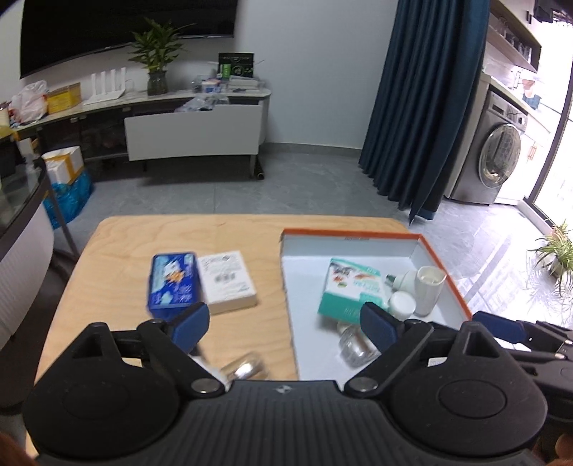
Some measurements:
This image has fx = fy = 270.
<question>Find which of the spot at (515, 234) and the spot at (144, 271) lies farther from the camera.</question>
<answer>the spot at (515, 234)</answer>
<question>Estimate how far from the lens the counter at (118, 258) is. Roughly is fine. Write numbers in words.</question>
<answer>thirty-four centimetres</answer>
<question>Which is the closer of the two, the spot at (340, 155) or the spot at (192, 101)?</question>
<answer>the spot at (192, 101)</answer>
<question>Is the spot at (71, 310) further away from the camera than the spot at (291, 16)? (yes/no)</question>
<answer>no</answer>
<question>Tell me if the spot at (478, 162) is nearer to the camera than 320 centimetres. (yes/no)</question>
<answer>yes</answer>
